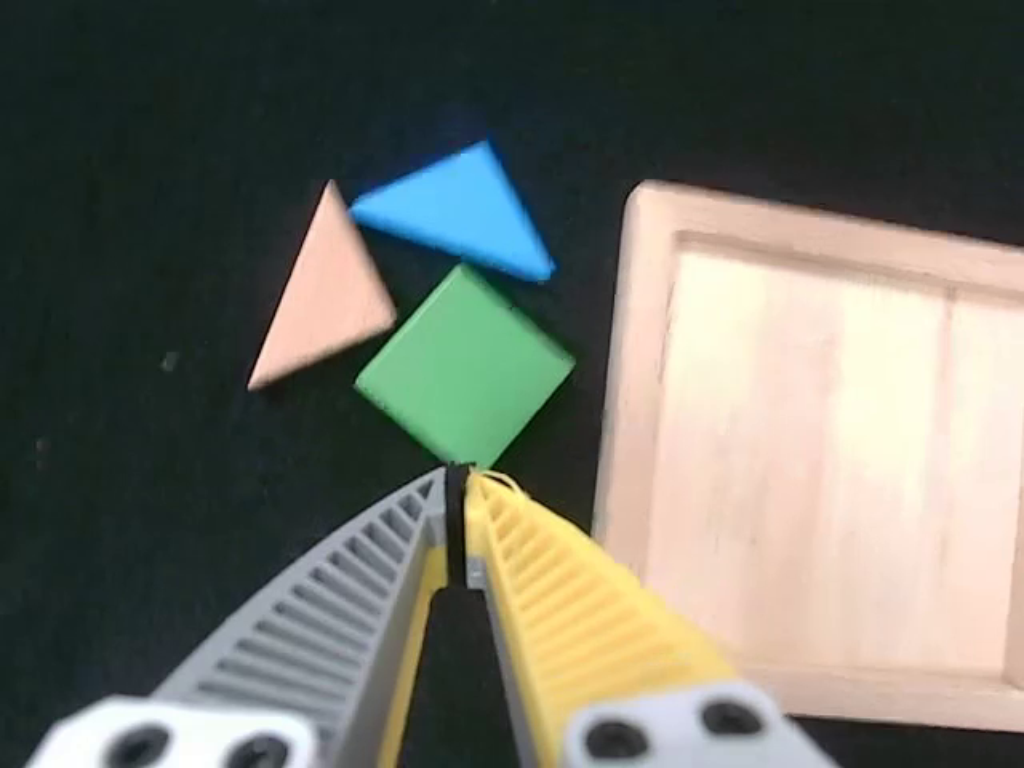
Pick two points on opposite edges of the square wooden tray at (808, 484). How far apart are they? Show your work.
Actual size ~ 11.9 cm
Edge pixels: (802, 713), (842, 216)
Size in pixels = sqrt((842 - 802)**2 + (713 - 216)**2) = 499 px
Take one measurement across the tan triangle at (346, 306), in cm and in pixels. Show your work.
Actual size ~ 2.4 cm
Edge pixels: (286, 284), (391, 324)
Size in pixels = sqrt((391 - 286)**2 + (324 - 284)**2) = 112 px
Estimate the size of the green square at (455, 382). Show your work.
Actual size ~ 3.6 cm
Edge pixels: (412, 434), (517, 311)
Size in pixels = sqrt((517 - 412)**2 + (434 - 311)**2) = 162 px
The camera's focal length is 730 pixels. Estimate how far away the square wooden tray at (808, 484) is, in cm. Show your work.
Depth = focal length * actual size / size in pixels = 730 * 11.9 / 499 = 17.4 cm
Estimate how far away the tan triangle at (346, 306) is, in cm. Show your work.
Depth = focal length * actual size / size in pixels = 730 * 2.4 / 112 = 15.6 cm
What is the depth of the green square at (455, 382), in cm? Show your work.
Depth = focal length * actual size / size in pixels = 730 * 3.6 / 162 = 16.2 cm
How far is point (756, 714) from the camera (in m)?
0.075
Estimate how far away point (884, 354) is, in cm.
18.0
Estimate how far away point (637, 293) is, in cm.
16.9
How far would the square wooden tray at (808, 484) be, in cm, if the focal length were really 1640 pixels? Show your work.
Depth = focal length * actual size / size in pixels = 1640 * 11.9 / 499 = 39.1 cm
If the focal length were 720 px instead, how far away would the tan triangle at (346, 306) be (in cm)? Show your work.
Depth = focal length * actual size / size in pixels = 720 * 2.4 / 112 = 15.4 cm
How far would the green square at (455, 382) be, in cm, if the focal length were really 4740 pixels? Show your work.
Depth = focal length * actual size / size in pixels = 4740 * 3.6 / 162 = 105.3 cm
